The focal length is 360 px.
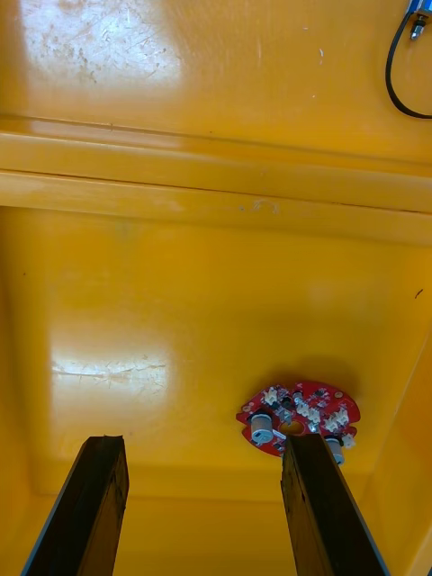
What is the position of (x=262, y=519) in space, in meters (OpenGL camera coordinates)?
(0.050, -0.218, -0.317)

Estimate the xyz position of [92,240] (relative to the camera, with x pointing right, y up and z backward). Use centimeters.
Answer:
(-7.3, 2.5, -22.5)

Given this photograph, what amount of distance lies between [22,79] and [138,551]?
356 millimetres

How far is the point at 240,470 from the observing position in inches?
12.14

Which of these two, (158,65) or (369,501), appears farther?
(369,501)

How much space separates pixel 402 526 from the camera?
0.273m

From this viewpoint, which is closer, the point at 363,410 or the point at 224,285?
the point at 224,285

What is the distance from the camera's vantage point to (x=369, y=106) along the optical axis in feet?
0.657

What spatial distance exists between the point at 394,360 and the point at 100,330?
221 mm

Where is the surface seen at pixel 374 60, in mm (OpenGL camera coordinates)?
(92, 120, -191)

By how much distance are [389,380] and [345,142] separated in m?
0.183

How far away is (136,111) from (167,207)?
80 mm

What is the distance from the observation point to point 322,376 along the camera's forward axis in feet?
0.891

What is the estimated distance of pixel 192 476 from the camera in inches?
12.20

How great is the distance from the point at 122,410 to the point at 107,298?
0.099 meters

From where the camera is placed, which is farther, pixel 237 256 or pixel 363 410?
pixel 363 410

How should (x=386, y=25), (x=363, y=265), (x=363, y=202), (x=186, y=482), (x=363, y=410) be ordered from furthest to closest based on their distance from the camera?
(x=186, y=482) > (x=363, y=410) > (x=363, y=265) > (x=386, y=25) > (x=363, y=202)

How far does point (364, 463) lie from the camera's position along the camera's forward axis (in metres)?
0.309

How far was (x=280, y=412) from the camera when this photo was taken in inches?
10.52

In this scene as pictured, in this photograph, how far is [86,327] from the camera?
0.817 ft

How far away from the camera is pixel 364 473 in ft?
1.031

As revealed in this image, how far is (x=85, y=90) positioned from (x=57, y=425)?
246 mm

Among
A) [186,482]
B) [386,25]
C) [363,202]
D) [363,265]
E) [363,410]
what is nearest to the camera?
[363,202]
